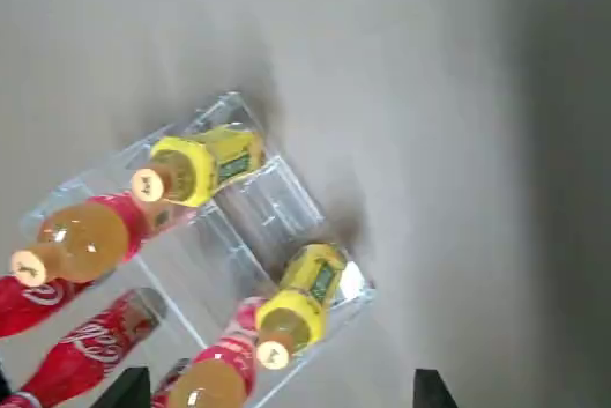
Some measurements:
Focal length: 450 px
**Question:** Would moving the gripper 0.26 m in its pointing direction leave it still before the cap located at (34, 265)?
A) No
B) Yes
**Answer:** A) No

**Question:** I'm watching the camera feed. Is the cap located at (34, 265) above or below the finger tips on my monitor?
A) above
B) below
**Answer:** A) above

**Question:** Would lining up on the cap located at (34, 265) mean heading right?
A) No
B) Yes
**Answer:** A) No

